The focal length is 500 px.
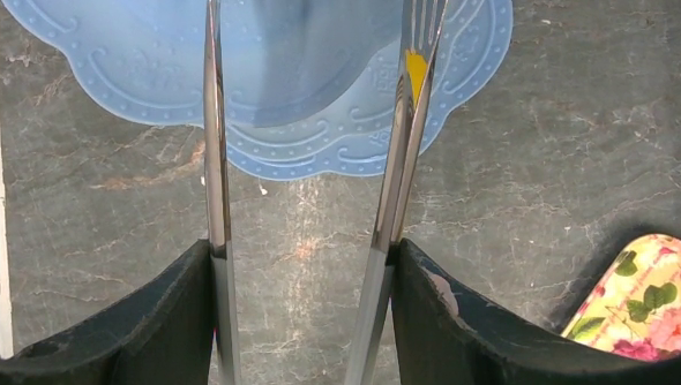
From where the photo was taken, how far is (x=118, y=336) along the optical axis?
7.8 cm

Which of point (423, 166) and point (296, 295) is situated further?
point (296, 295)

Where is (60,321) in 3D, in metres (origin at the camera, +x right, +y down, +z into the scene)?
(-0.250, 0.115, 0.431)

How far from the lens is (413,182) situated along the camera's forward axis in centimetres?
37.3

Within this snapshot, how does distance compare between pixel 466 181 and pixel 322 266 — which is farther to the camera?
pixel 322 266

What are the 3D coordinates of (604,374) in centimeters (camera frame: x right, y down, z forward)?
(2.3, 1.6, 4.4)

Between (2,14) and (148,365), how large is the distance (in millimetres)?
424

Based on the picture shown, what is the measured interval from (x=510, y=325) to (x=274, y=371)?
36.3cm

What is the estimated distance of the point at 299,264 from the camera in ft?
1.296

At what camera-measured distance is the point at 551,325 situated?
1.254 ft

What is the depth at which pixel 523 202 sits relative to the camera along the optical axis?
36.7cm

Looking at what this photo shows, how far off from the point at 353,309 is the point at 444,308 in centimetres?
31.2

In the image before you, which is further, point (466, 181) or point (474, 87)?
point (466, 181)

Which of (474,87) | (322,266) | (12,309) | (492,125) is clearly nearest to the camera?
(474,87)

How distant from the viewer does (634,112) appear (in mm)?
347

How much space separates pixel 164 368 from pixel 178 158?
1.056 feet

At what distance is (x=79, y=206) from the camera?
16.03 inches

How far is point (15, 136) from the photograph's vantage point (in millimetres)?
402

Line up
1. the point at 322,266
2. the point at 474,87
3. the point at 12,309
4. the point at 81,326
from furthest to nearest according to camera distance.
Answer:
the point at 12,309 → the point at 322,266 → the point at 474,87 → the point at 81,326

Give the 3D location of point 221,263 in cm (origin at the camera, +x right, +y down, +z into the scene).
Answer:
(-3.4, 2.0, 13.8)

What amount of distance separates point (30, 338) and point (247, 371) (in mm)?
206

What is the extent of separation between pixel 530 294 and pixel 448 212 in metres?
0.087

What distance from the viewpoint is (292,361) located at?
1.352ft
